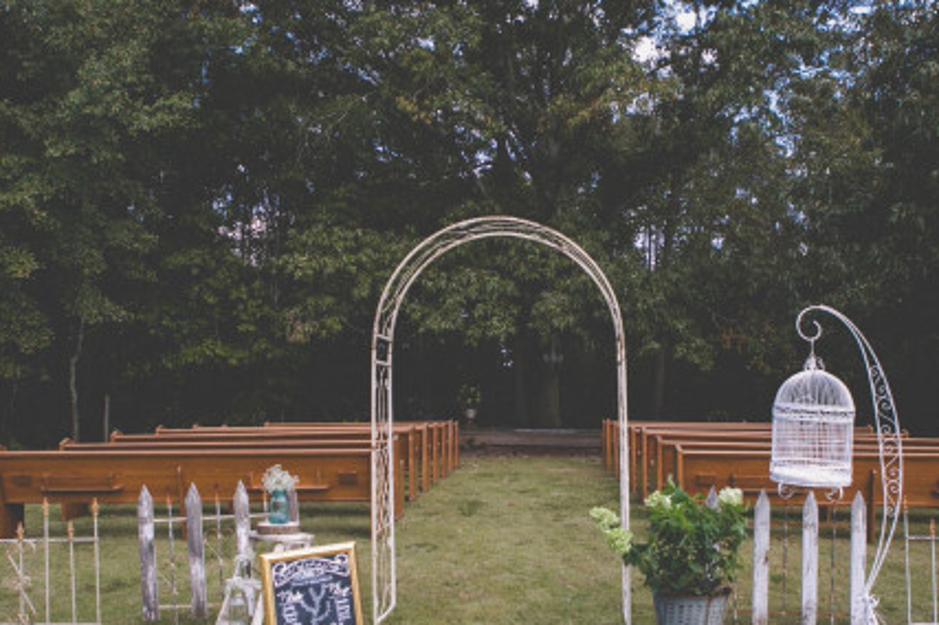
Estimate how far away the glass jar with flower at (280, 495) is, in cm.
493.0
